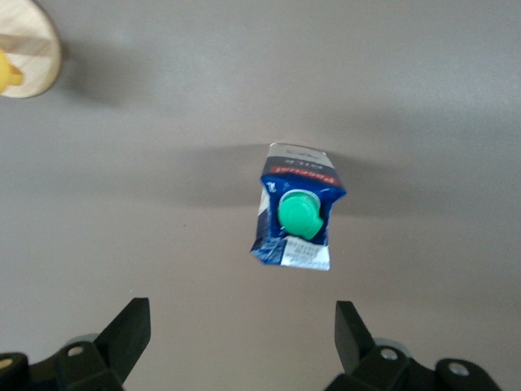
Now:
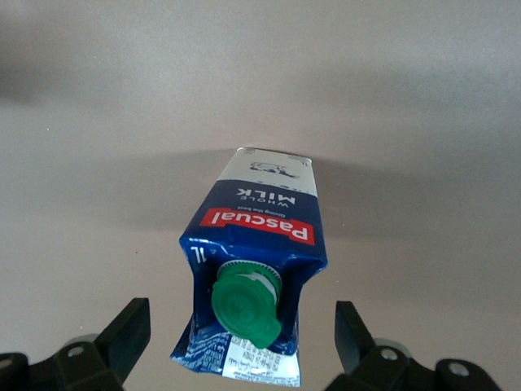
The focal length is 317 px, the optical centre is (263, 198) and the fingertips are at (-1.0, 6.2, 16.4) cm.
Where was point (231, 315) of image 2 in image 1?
[291, 220]
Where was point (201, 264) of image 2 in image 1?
[273, 193]
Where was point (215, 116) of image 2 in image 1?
[255, 120]
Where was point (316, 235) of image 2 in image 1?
[338, 181]
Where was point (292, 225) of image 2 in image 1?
[324, 175]
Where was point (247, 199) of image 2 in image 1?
[292, 164]
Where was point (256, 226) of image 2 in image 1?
[303, 174]
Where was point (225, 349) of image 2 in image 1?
[283, 249]
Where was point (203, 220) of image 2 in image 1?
[270, 170]
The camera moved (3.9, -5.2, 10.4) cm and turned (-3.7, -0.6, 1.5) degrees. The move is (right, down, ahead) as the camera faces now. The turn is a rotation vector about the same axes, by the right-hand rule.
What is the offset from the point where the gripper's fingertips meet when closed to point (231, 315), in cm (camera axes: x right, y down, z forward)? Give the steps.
In image 1: (291, 220)
Lens distortion: small
With the camera's turn undone = (291, 220) rotated by (3.7, 0.6, -1.5) degrees = (295, 199)
Disparity in y = 199 − 315 = -116 px
Pixels from centre = 199 − 198 = 1 px
Depth = (focal length × move down − pixels from centre × move ahead) / disparity = (317 × (-5.2) − 1 × 10.4) / (-116) = (-1648.4 − 10.4) / (-116) = -1658.8 / (-116) = 14.3 cm
Right of the camera = (x − centre x) × depth / focal length = (231 − 263) × 14.3 / 317 = -1.4 cm
Down from the camera = (y − centre y) × depth / focal length = (315 − 198) × 14.3 / 317 = 5.3 cm
From the fingertips = (right, down, depth) − fingertips = (-1.4, 5.3, 14.3) − (-1.0, 6.2, 16.4) = (-0.4, -0.9, -2.1) cm
Between the fingers? maybe
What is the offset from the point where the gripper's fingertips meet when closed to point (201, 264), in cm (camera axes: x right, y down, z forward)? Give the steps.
In image 1: (273, 193)
Lens distortion: small
With the camera's turn undone = (273, 193) rotated by (3.7, 0.6, -1.5) degrees = (276, 172)
Disparity in y = 172 − 264 = -92 px
Pixels from centre = 172 − 198 = -26 px
Depth = (focal length × move down − pixels from centre × move ahead) / disparity = (317 × (-5.2) − (-26) × 10.4) / (-92) = (-1648.4 − (-270.4)) / (-92) = -1378 / (-92) = 15.0 cm
Right of the camera = (x − centre x) × depth / focal length = (201 − 263) × 15.0 / 317 = -2.9 cm
Down from the camera = (y − centre y) × depth / focal length = (264 − 198) × 15.0 / 317 = 3.1 cm
From the fingertips = (right, down, depth) − fingertips = (-2.9, 3.1, 15.0) − (-1.0, 6.2, 16.4) = (-1.9, -3.1, -1.4) cm
Between the fingers? no
